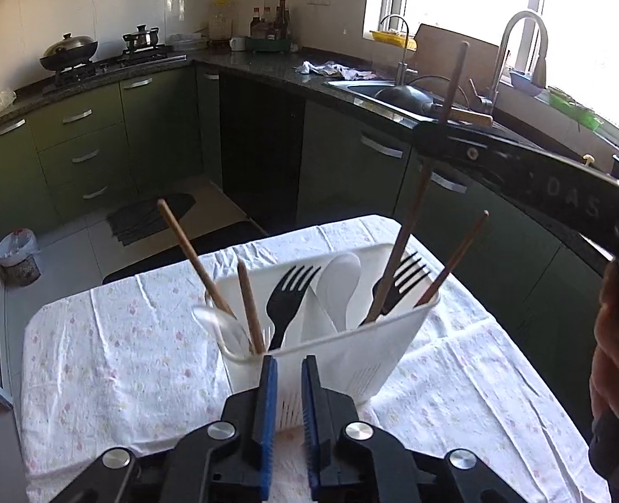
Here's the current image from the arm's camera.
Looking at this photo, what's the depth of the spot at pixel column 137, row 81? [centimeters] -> 131.2 centimeters
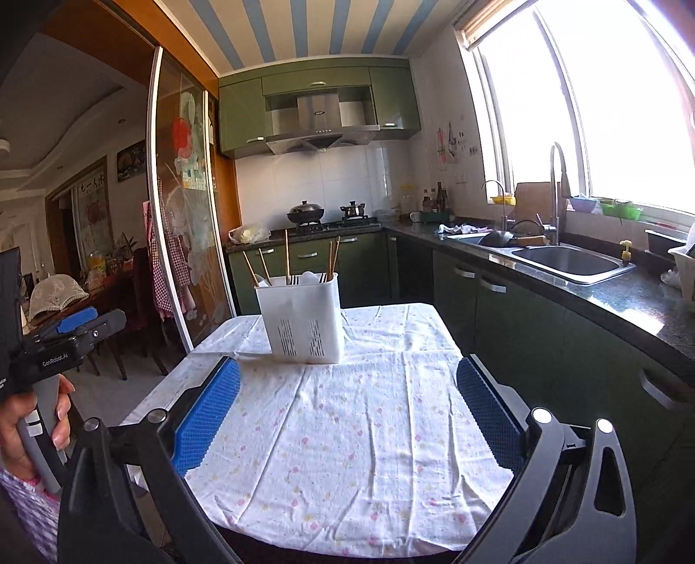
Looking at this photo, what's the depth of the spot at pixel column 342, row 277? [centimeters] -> 214.6 centimeters
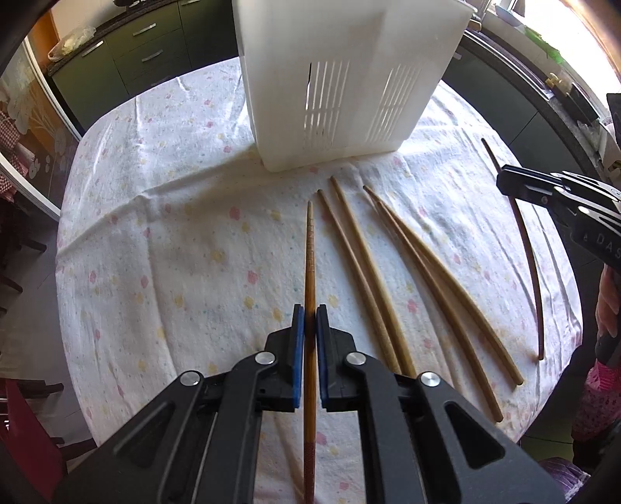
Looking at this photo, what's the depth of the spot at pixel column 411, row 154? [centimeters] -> 19.7 centimeters
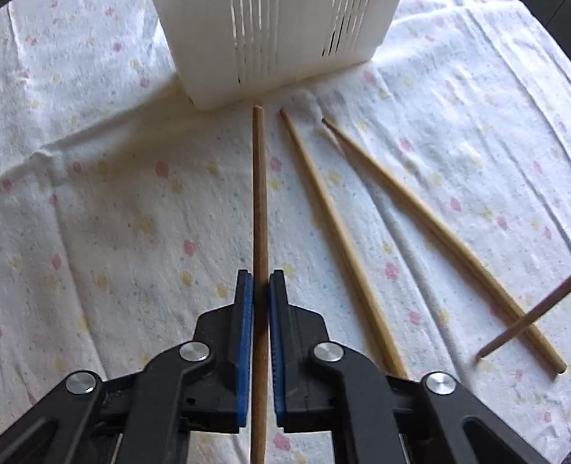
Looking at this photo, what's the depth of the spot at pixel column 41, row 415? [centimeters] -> 5.4 centimeters
